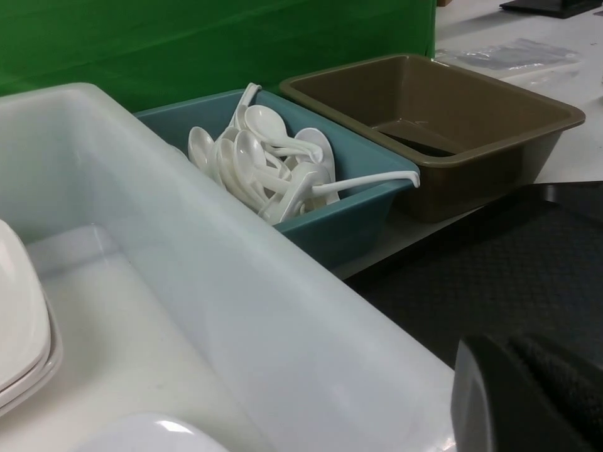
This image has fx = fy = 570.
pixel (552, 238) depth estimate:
58.0 cm
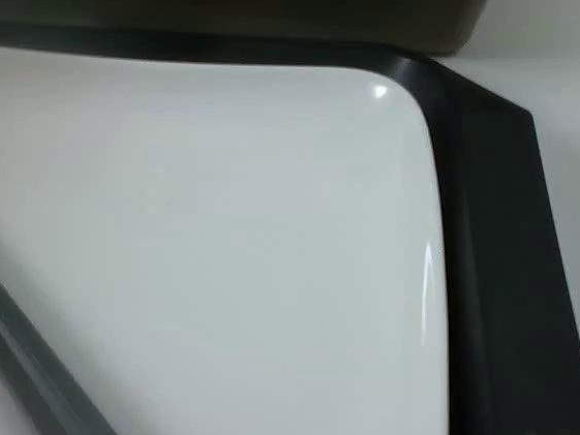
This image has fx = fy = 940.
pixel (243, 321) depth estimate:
27.3 cm
